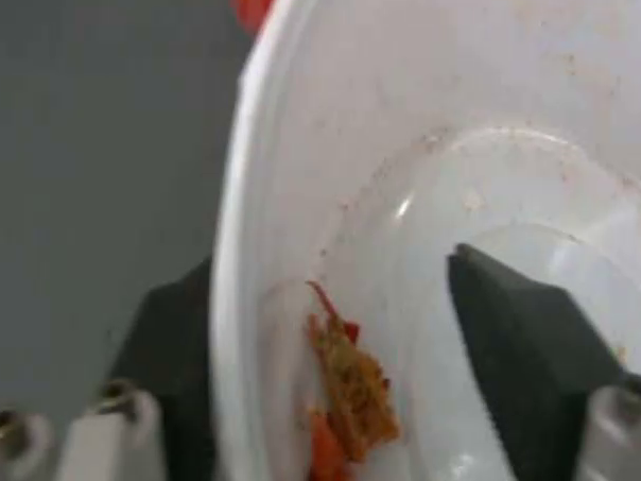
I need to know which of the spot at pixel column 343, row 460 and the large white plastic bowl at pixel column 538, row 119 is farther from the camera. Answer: the large white plastic bowl at pixel column 538, row 119
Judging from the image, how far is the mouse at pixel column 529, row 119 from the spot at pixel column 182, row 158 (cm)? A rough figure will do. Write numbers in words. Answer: no mouse visible
